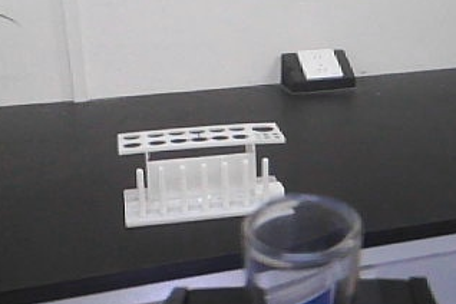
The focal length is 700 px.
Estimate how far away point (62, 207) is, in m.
0.97
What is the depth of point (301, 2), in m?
1.53
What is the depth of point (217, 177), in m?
0.97
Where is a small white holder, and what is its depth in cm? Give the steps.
Location: (204, 187)
Edges: (199, 126), (208, 218)
Size in pixels = sqrt((208 - 199)**2 + (218 - 126)**2) = 92 px
True size ~ 12.8 cm
Distance from the camera = focal length * true size / size in pixels = 700 * 12.8 / 92 = 97.4 cm
